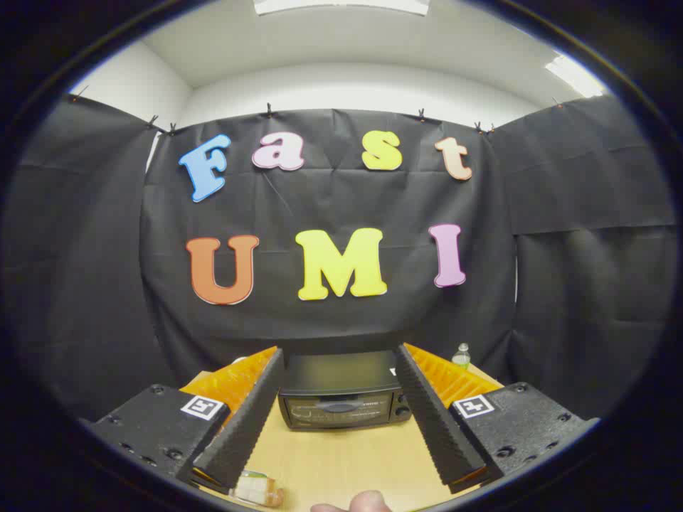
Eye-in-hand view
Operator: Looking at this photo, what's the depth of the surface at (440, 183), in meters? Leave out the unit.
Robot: 0.951
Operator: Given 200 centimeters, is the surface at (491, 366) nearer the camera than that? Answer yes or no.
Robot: yes
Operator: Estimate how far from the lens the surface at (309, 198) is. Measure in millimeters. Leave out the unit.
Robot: 880
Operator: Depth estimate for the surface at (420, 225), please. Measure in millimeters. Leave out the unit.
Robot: 919
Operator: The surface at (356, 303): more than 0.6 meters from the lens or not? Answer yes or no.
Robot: yes
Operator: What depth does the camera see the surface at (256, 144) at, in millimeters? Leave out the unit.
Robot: 870
